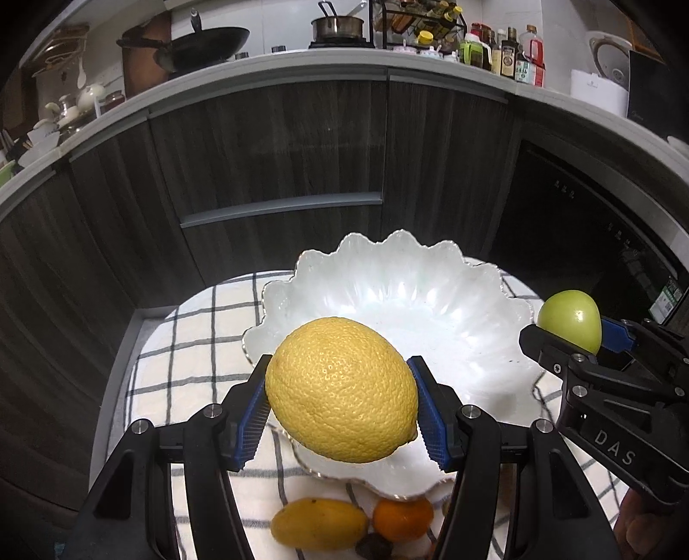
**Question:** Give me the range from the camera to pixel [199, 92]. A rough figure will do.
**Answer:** Looks like 42 cm.

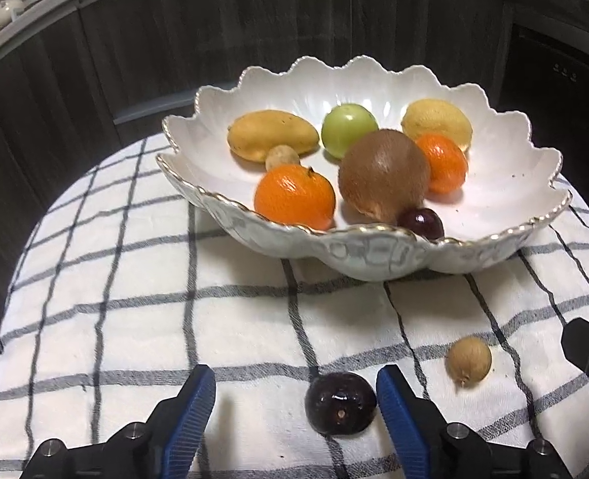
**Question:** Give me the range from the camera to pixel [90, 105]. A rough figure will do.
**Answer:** Looks like 62 cm.

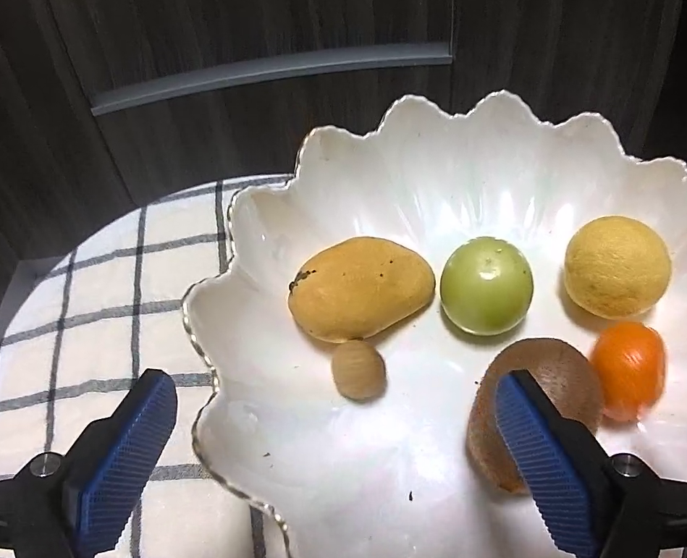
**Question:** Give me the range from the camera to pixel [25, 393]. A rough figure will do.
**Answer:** Looks like 23 cm.

